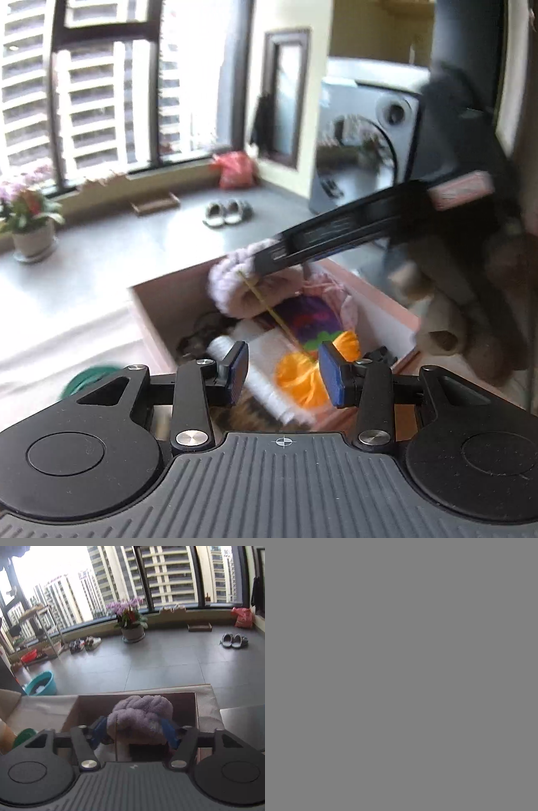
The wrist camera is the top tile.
For pixel column 162, row 396 versus pixel column 72, row 217, the deeper object is pixel column 72, row 217.
For pixel column 252, row 160 versus pixel column 116, row 108, the deeper object is pixel column 252, row 160.
For pixel column 382, row 150 versus pixel column 176, row 313, the deeper object is pixel column 382, row 150.
Measured point to point, pixel column 72, row 217 and pixel column 209, row 282 are 6.3 feet apart.
Measured from the camera, pixel column 209, row 282 is 0.9 feet away.
The actual distance between pixel column 116, row 108 and pixel column 176, row 313 is close to 6.6 feet.
